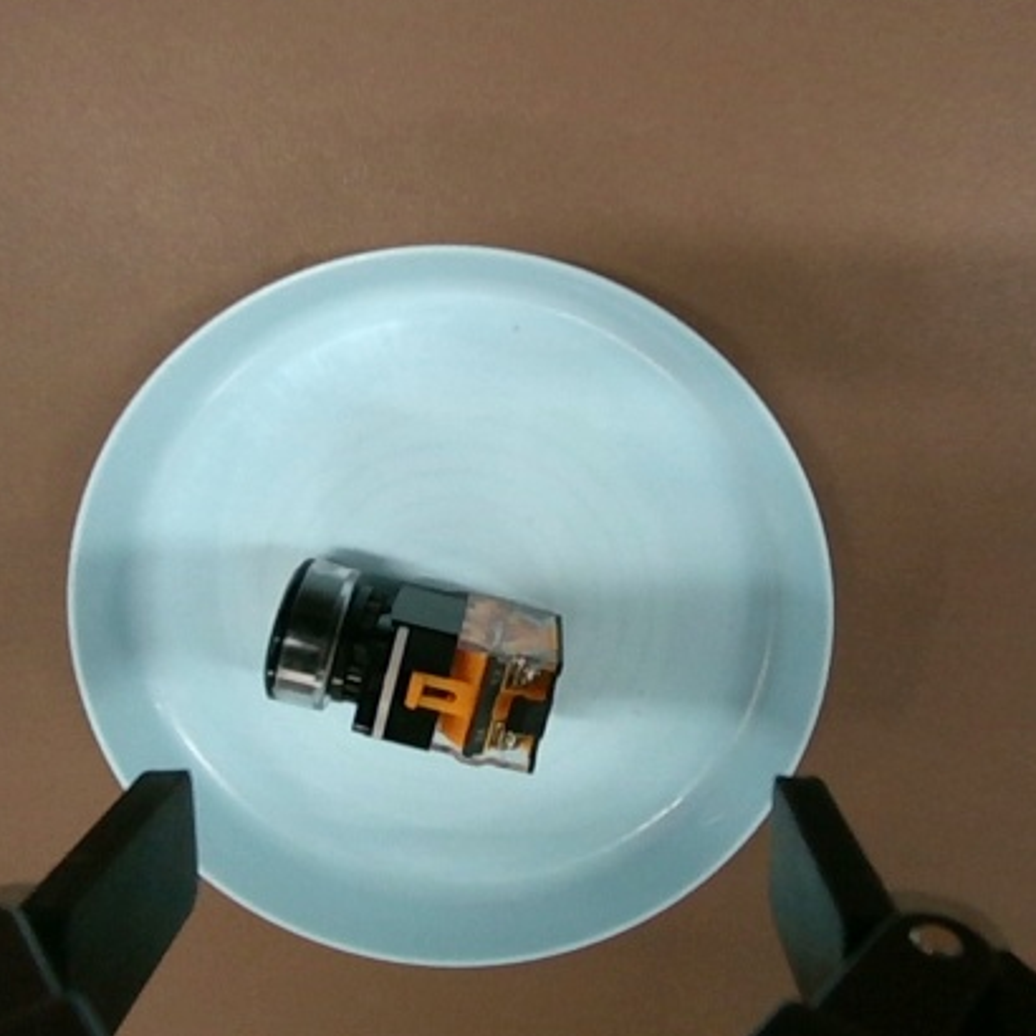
**Can I get the width of the light blue plate (cm)?**
18.6

**The light blue plate is how far from the camera (cm)?**
24.2

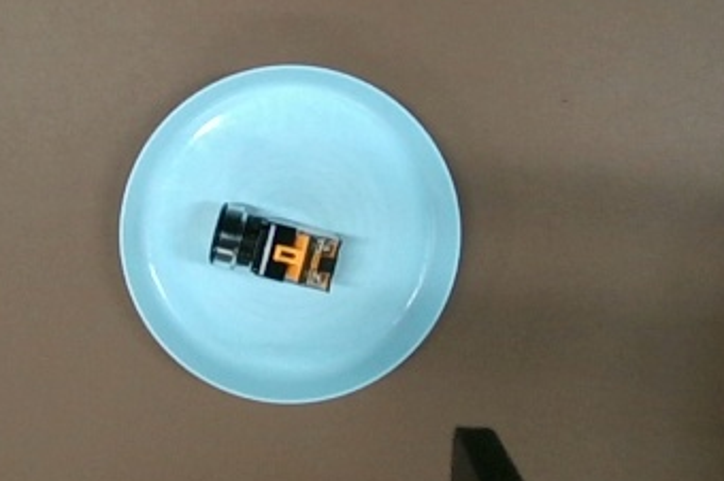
**The light blue plate is how far from the camera (cm)?**
46.1

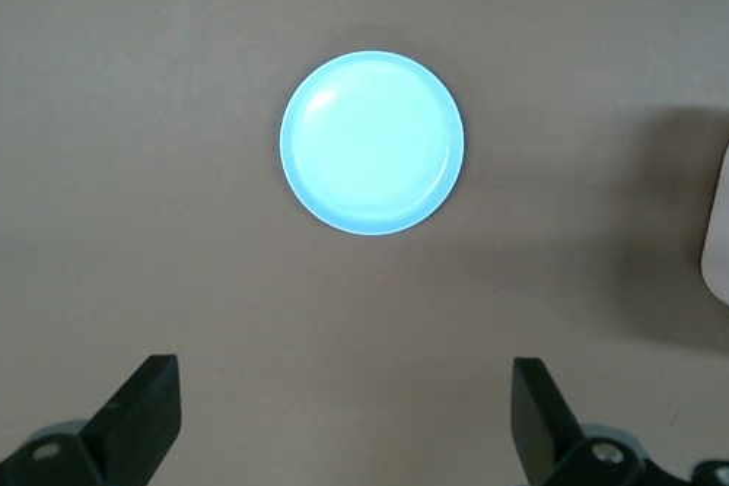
**The light blue plate is how far from the camera (cm)?**
58.4

